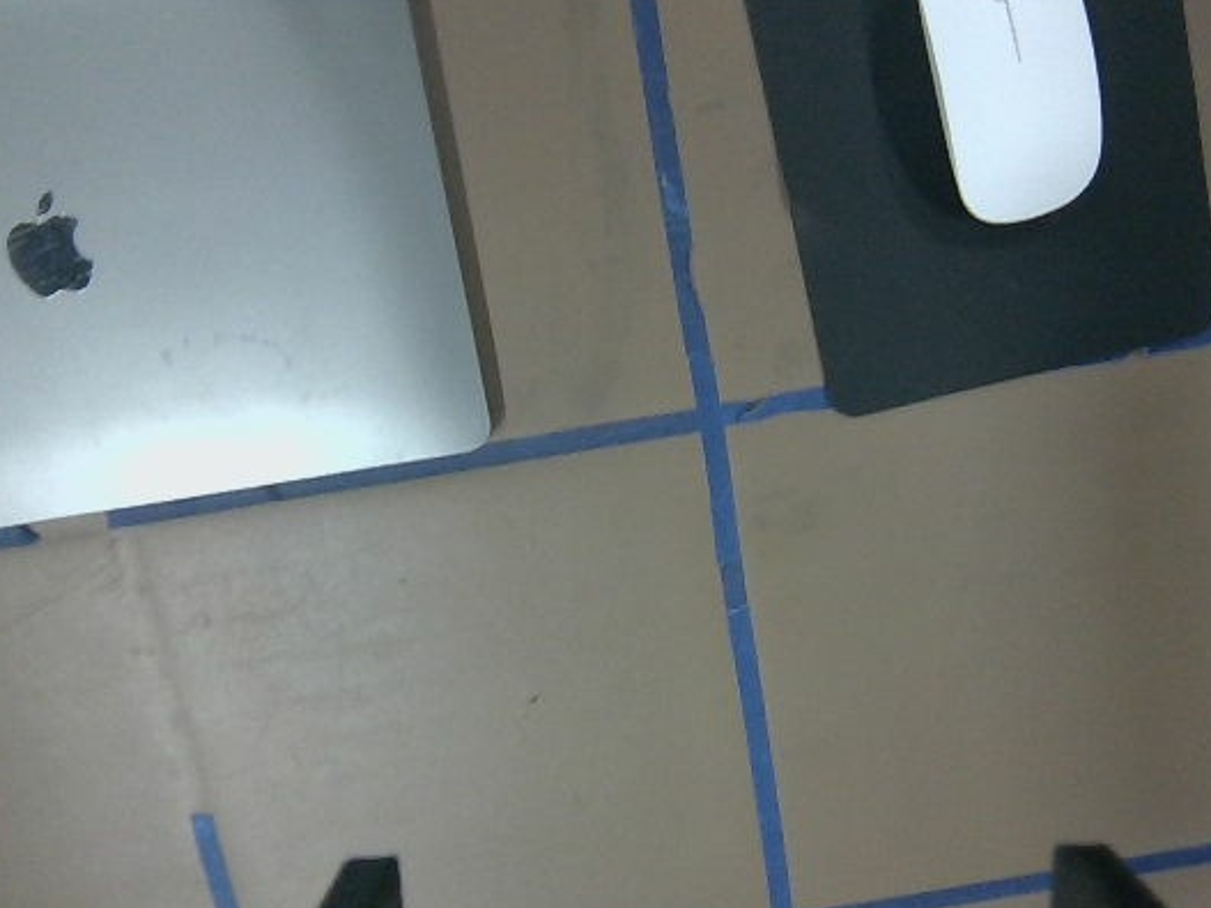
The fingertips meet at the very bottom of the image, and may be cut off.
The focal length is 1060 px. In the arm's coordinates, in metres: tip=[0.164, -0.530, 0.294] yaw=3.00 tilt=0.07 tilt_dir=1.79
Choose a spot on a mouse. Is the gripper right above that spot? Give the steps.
Mouse: at (1007, 28)
Spot straight below the gripper: (656, 522)
Offset right in the image ≈ 0.130 m
Offset up in the image ≈ 0.187 m
Image right, in the arm's axes = (cos(yaw), sin(yaw)) = (cos(3.00), sin(3.00)) = (-0.990, 0.141)
Image up, in the arm's axes = (-sin(yaw), cos(yaw)) = (-0.141, -0.990)
Move = offset right × image right + offset up × image up = 0.130 × (-0.990, 0.141) + 0.187 × (-0.141, -0.990) = (-0.155, -0.167) m
Target = tip + move = (0.164, -0.530) + (-0.155, -0.167) = (0.009, -0.697) m
Length of the move = √((-0.155)² + (-0.167)²) = 0.228 m
Lined up (within 0.02 m)? 0.228 ≥ 0.02, so no
